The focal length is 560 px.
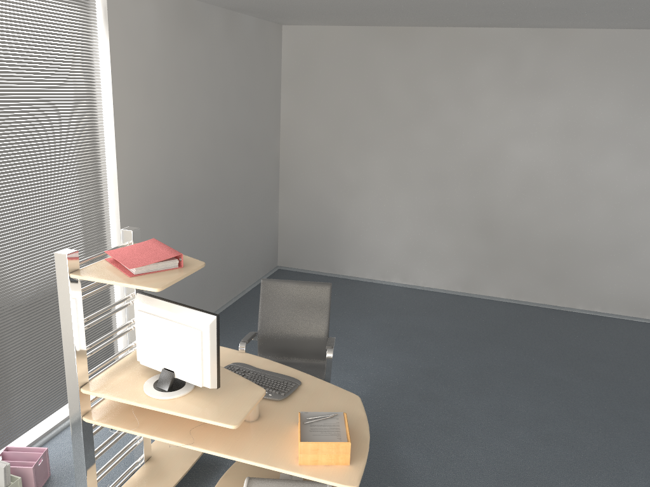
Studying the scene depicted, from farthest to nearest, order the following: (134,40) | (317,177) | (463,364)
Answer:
1. (317,177)
2. (463,364)
3. (134,40)

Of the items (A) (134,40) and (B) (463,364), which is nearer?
(A) (134,40)

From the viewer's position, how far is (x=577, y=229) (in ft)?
20.1

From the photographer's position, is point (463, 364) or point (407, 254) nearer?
point (463, 364)

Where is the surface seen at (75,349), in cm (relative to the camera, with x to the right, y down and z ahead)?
(-118, 50, 266)

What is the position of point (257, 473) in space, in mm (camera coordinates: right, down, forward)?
(-370, 1260, 3082)

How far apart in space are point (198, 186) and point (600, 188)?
4.16 m

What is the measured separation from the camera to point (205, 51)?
5.04 m

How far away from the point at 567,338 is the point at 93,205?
4.54 m

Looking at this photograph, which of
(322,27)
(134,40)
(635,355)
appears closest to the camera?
(134,40)

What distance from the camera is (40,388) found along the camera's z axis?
3.73 m

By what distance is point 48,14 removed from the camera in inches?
135

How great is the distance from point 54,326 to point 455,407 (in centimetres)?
296

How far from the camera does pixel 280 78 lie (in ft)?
22.0

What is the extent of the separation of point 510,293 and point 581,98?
2252 mm

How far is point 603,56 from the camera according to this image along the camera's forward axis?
18.5 ft

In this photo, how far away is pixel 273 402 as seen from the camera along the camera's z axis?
9.67 feet

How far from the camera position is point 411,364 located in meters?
4.97

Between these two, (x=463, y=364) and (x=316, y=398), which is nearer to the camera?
(x=316, y=398)

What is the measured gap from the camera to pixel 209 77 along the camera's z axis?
517 centimetres

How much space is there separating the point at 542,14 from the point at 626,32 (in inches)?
54.8

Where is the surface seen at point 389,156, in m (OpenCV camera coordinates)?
(0.75, -1.01, 6.57)

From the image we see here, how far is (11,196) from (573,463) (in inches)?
154
